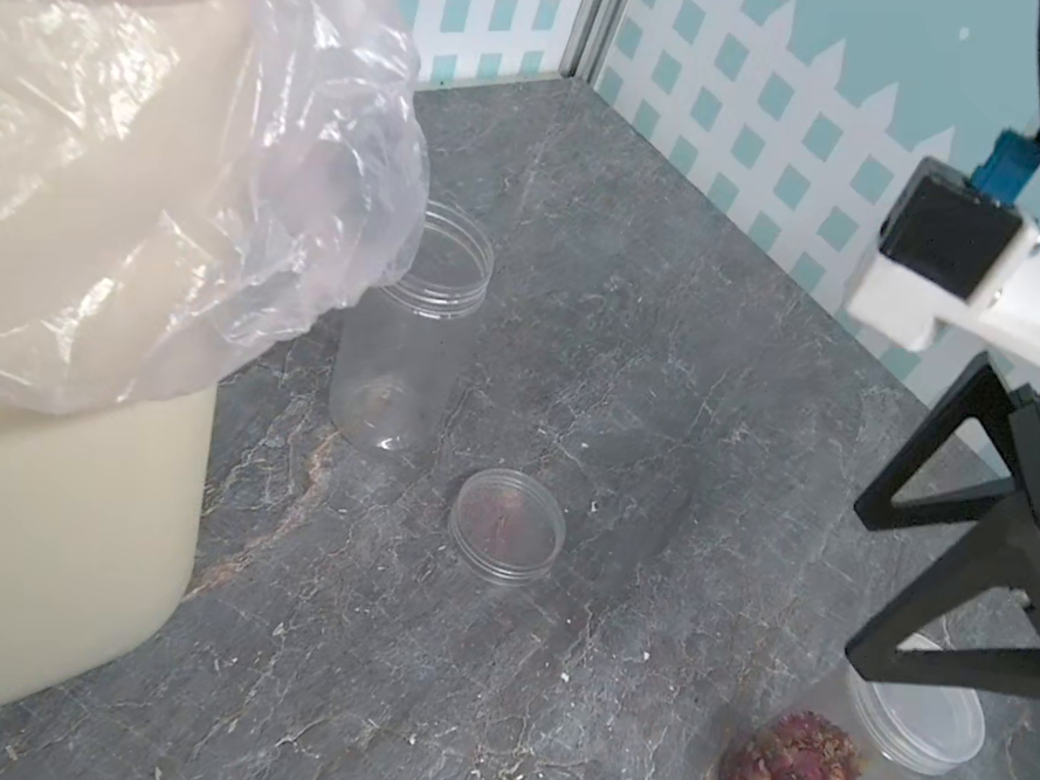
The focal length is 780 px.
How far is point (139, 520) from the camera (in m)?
0.25
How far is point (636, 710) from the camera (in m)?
0.41
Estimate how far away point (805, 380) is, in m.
0.64
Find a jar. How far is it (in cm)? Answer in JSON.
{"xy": [856, 743], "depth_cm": 32.4}
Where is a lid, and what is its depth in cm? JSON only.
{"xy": [927, 723], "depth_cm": 31.2}
